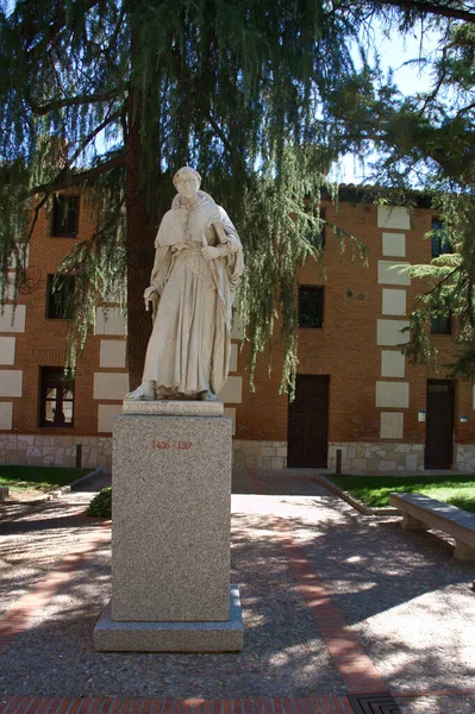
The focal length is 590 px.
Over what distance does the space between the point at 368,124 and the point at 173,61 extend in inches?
93.7

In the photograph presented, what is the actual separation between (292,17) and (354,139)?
1.56m

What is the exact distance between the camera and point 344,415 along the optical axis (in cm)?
1691

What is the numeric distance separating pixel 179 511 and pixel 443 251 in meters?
15.9

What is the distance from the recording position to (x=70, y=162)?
882 cm

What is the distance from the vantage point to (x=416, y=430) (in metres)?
17.2

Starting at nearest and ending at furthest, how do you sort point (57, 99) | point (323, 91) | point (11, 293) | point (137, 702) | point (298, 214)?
point (137, 702) < point (323, 91) < point (57, 99) < point (298, 214) < point (11, 293)

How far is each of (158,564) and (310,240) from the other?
25.2 feet

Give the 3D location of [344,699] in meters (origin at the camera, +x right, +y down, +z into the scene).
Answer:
(0.60, 1.91, 3.31)

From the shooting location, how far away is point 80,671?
3594 millimetres

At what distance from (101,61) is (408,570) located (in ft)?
23.1

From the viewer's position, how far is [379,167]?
25.2 ft

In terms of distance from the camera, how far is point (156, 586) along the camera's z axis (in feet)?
13.1

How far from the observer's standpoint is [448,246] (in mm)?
17812

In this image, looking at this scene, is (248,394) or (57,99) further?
(248,394)

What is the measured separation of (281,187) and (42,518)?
611cm

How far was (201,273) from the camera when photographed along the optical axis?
441 cm

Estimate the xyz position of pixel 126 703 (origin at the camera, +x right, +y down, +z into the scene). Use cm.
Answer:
(-60, 188, 321)

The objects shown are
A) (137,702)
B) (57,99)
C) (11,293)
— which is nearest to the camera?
(137,702)

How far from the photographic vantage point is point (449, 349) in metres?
17.2

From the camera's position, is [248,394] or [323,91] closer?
[323,91]

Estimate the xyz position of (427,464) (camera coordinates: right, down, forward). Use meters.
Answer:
(5.66, 3.20, 17.61)

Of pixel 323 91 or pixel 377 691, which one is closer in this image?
pixel 377 691
